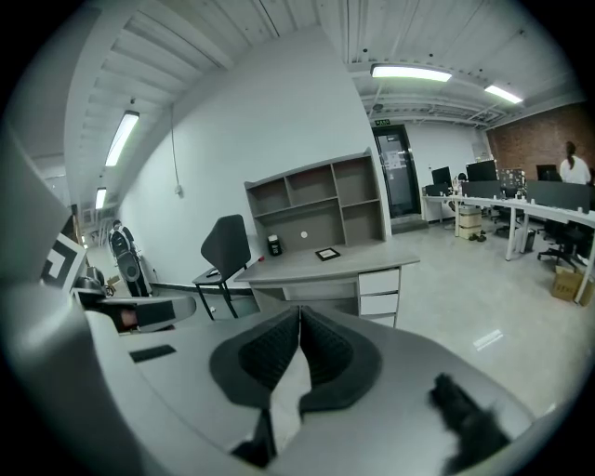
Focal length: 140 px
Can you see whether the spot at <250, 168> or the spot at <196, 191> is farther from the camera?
spot at <196, 191>

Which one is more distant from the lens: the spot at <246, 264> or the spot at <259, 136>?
spot at <246, 264>

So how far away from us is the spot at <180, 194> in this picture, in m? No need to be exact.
1.26

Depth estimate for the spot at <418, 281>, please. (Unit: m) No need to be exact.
1.16

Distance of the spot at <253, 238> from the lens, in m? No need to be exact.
1.16

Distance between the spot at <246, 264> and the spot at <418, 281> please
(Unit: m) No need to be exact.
1.72

